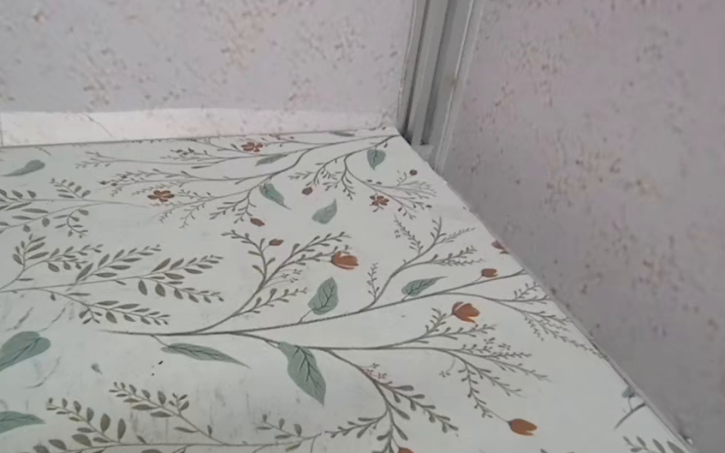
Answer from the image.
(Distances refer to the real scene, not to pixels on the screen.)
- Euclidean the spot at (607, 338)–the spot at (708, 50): 16.0 cm
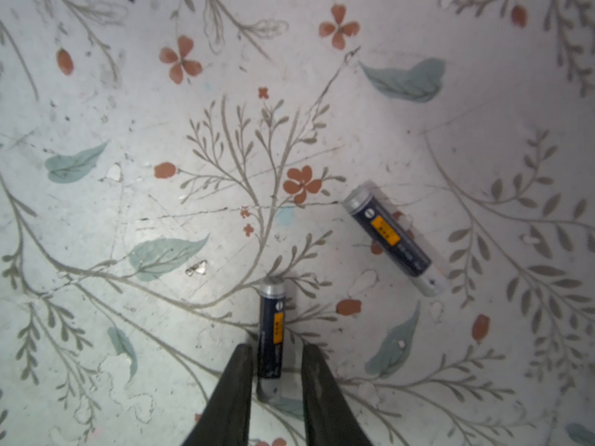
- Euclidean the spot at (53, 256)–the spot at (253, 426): 10.2 cm
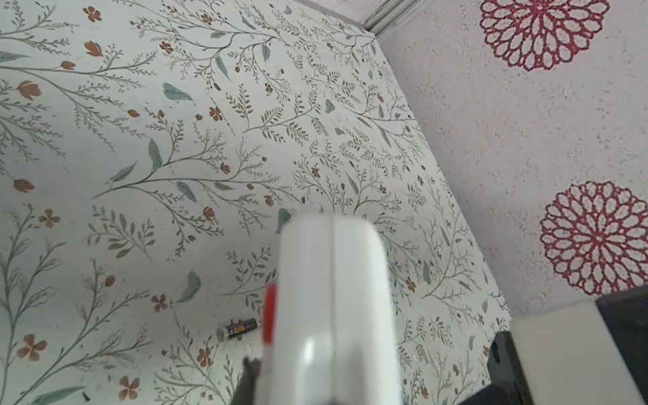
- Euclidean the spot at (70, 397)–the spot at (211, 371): 9.6 cm
